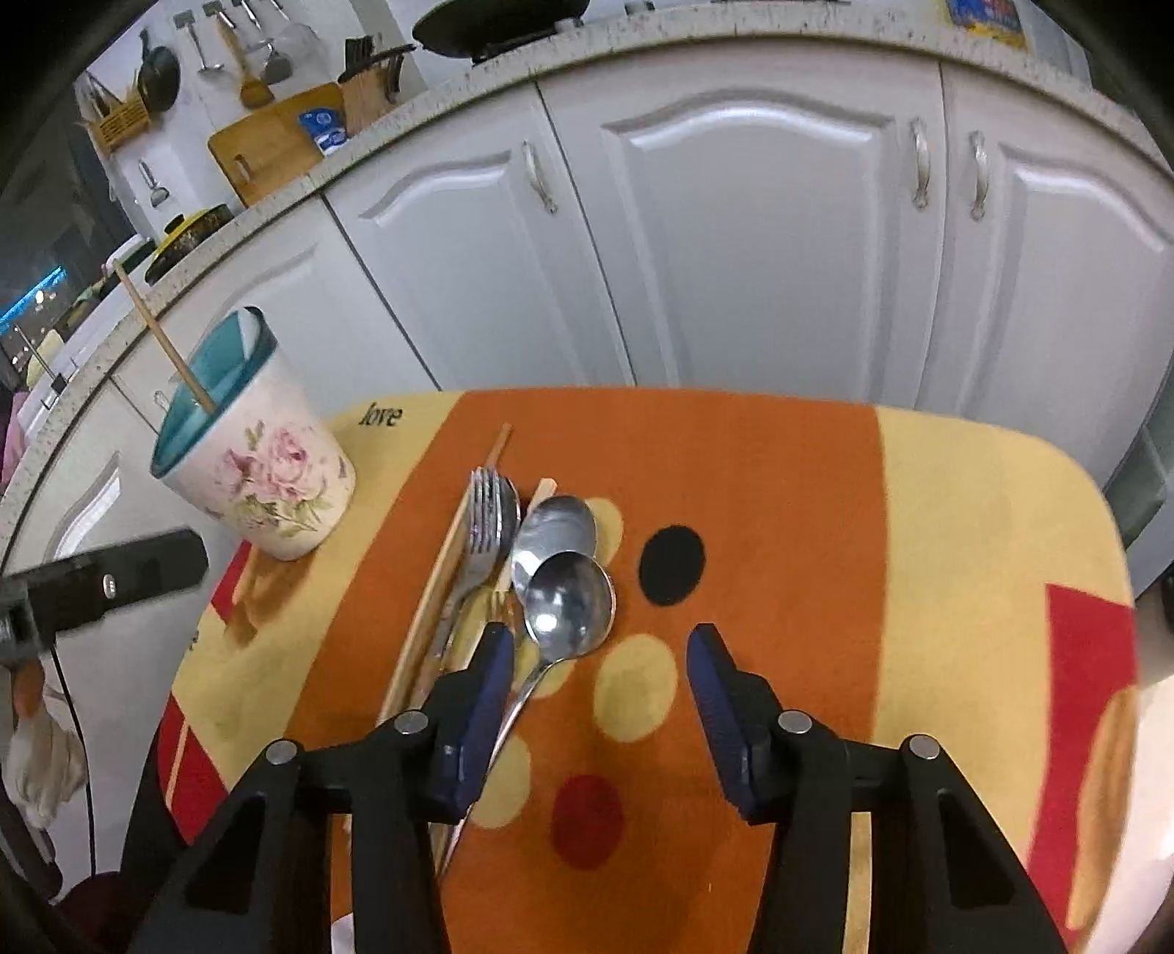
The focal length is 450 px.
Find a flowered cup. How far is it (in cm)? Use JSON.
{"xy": [258, 465], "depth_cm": 20.4}
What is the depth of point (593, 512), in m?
0.210
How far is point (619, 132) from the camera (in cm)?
36.9
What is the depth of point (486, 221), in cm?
53.0
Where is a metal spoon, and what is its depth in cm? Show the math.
Position in the image: (560, 525)
Opposite edges: (510, 569), (590, 512)
Apparent size = sqrt((590 - 510)^2 + (569 - 512)^2) = 98 px
Real size: about 4.3 cm
Distance from the camera = focal length * real size / apparent size = 450 * 4.3 / 98 = 19.7 cm
